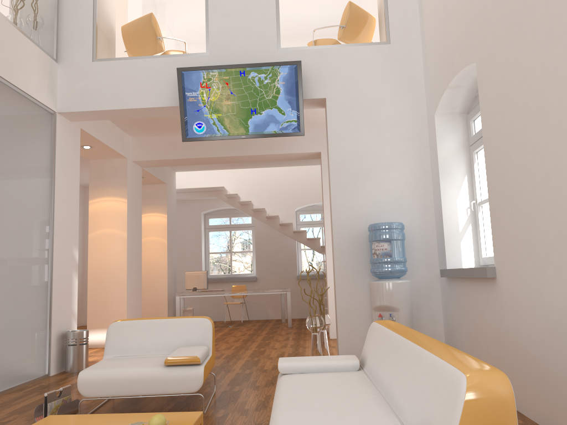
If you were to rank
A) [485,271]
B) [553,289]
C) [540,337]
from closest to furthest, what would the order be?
[553,289]
[540,337]
[485,271]

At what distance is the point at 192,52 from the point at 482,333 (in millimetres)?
4320

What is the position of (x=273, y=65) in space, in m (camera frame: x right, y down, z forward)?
(-0.11, -1.62, 5.41)

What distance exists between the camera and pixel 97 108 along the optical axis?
18.8 ft

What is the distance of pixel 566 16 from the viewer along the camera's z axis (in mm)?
2564

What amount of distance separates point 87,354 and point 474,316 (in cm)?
422

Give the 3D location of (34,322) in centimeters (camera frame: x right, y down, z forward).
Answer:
(-261, 115, 513)

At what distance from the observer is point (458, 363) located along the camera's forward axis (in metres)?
1.71

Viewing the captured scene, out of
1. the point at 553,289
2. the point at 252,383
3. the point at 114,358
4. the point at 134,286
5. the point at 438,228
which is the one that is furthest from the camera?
the point at 134,286

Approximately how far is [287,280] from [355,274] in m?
6.48

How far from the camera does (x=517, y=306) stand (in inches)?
131

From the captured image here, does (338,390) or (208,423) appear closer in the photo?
(338,390)

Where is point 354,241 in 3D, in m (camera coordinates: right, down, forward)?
(0.78, 0.32, 5.38)

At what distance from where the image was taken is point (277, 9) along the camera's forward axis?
19.0 ft

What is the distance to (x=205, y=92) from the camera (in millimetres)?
5490

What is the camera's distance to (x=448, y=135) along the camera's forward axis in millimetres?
5169

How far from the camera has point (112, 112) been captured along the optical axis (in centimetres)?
581

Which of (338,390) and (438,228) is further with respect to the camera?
(438,228)

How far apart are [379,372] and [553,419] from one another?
44.1 inches

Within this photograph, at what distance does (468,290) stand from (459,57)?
6.72 feet

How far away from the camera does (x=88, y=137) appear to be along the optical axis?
22.2ft

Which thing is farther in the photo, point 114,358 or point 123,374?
point 114,358

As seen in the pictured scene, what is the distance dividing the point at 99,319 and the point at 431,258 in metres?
5.19
